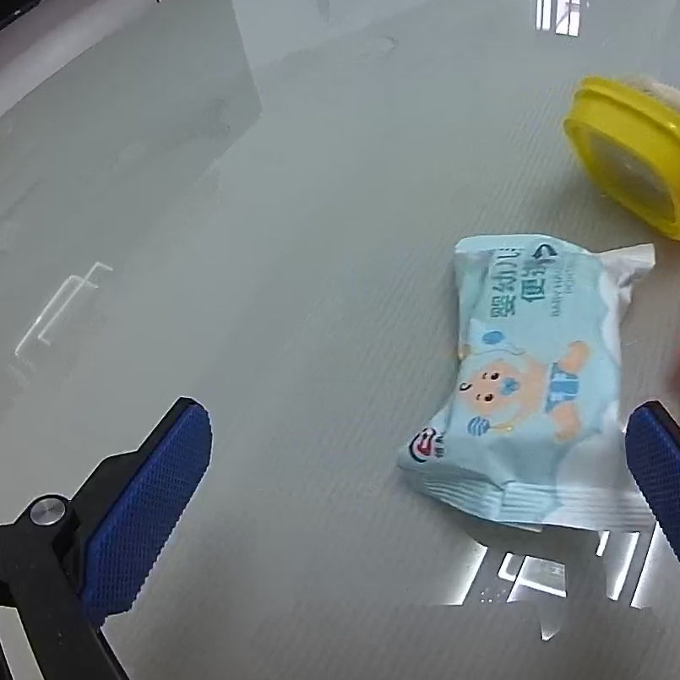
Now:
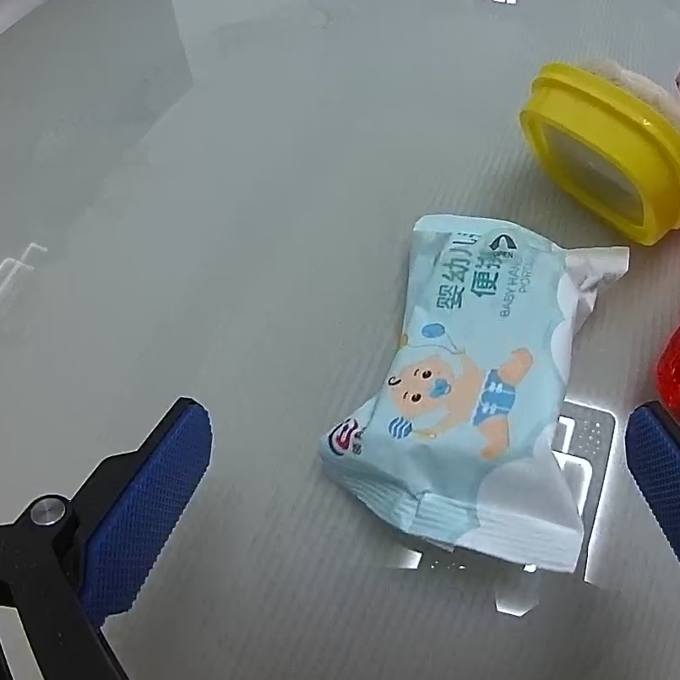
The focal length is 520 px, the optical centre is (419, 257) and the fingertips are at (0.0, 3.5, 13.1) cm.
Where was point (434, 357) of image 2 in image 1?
[498, 361]
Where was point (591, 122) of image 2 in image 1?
[627, 128]
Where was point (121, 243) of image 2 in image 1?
[185, 260]
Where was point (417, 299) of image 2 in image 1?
[471, 313]
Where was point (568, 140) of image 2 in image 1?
[608, 145]
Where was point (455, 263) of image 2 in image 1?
[503, 276]
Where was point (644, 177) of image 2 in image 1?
[673, 177]
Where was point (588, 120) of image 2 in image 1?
[624, 126]
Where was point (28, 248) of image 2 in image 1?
[93, 267]
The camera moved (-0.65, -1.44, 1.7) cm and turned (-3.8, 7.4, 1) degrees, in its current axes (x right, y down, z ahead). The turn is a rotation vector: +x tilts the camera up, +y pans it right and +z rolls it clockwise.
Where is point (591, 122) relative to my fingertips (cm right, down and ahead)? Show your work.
Match in image 1: (627, 128)
Lens distortion: too large to triangulate
Depth ≈ 15.3 cm
Right of the camera ≈ 5.4 cm
Down from the camera ≈ -4.3 cm
Offset = (right, down, depth) − fingertips = (5.4, -4.3, 15.3) − (0.0, 3.5, 13.1) = (5.4, -7.8, 2.2) cm
Between the fingers? no
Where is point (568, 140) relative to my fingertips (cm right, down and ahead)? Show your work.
Match in image 1: (608, 145)
Lens distortion: too large to triangulate
Depth ≈ 17.5 cm
Right of the camera ≈ 5.3 cm
Down from the camera ≈ -4.1 cm
Offset = (right, down, depth) − fingertips = (5.3, -4.1, 17.5) − (0.0, 3.5, 13.1) = (5.3, -7.6, 4.4) cm
Between the fingers? no
